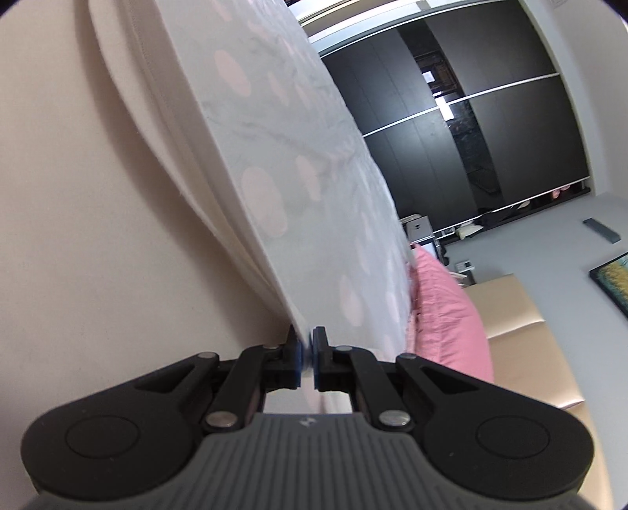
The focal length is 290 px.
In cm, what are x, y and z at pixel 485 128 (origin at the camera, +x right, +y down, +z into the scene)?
(134.3, -103.3, 177.4)

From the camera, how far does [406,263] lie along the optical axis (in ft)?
3.457

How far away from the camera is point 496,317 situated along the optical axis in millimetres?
1145

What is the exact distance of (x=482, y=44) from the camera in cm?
148.2

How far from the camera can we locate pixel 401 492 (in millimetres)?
36

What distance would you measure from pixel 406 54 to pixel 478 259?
1.617m

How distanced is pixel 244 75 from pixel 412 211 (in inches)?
82.95

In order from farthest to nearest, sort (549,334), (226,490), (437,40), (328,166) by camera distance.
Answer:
(437,40), (549,334), (328,166), (226,490)

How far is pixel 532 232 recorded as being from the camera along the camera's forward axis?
1753 millimetres

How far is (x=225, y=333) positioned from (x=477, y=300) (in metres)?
1.488

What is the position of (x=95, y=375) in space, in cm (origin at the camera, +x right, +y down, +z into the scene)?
(-8.7, 4.6, 9.0)

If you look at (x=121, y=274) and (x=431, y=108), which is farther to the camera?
(x=431, y=108)

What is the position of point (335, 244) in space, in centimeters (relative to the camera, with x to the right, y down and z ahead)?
(3.6, -2.7, 40.7)

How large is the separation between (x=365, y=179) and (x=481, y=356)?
24.35 inches

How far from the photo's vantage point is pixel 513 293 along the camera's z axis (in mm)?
1219

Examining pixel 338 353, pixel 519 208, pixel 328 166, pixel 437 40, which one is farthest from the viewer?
pixel 519 208

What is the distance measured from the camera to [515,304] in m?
1.146

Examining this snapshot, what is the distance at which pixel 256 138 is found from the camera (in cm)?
29.1

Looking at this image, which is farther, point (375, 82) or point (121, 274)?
point (375, 82)

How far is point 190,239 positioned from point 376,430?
13.2cm

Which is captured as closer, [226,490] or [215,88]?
[226,490]

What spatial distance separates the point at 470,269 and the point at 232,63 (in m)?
1.912

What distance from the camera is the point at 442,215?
2161mm
